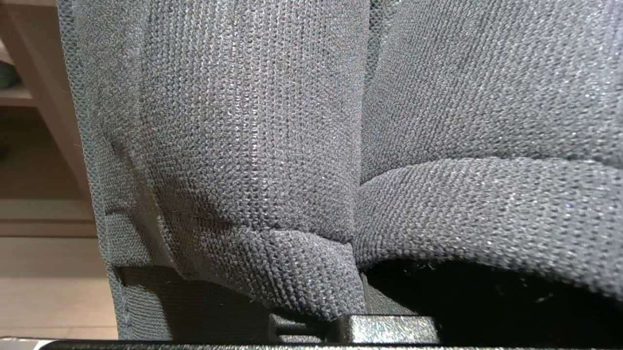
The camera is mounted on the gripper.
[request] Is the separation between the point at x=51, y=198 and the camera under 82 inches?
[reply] yep
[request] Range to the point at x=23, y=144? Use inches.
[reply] roughly 39.7 inches
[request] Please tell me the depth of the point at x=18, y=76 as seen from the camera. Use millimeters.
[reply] roughly 634 millimeters
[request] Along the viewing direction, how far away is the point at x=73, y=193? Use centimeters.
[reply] roughly 86.9 centimeters
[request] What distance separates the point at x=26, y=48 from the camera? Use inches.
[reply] roughly 22.0 inches
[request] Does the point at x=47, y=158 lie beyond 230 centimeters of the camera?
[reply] nope
